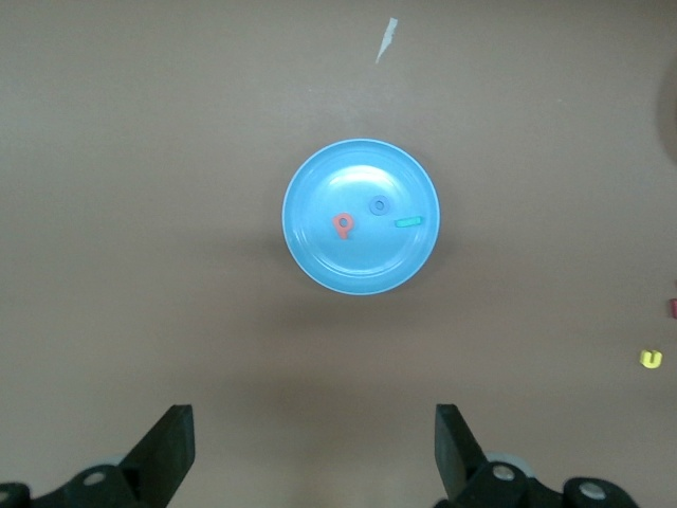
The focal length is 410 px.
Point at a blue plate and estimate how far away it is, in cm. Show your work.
Position in the image: (360, 266)
Edges: (281, 217), (439, 217)
Apparent span = 439 - 281 = 158 px
Physical span: about 19.8 cm
Depth = focal length * physical span / apparent span = 410 * 19.8 / 158 = 51.4 cm
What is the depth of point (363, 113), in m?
0.512
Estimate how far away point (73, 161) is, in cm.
52.9
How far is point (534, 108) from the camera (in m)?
0.508
